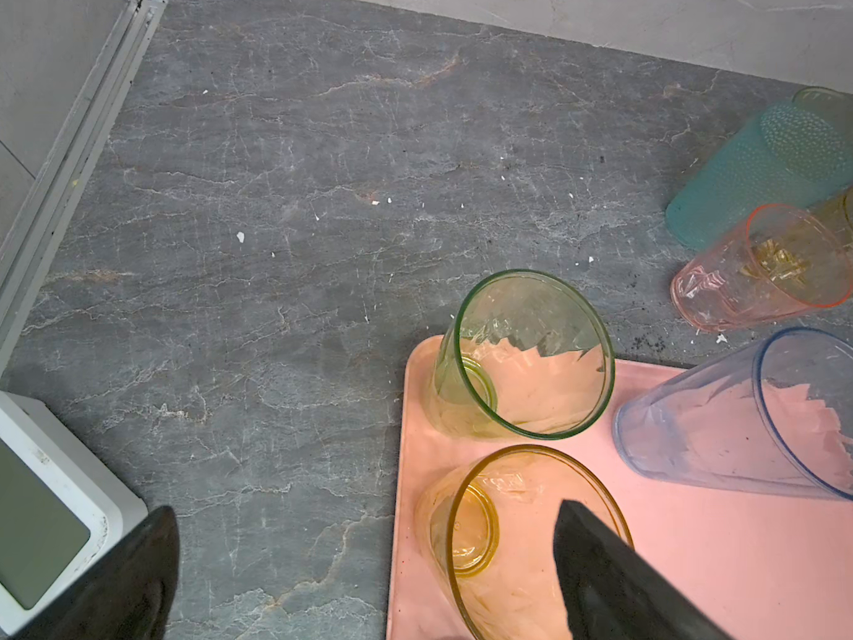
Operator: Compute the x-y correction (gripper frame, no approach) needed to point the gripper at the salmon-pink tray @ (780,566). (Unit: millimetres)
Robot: 315 millimetres to the right, then 226 millimetres down.
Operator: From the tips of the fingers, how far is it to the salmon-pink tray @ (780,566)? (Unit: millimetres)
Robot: 409 millimetres.
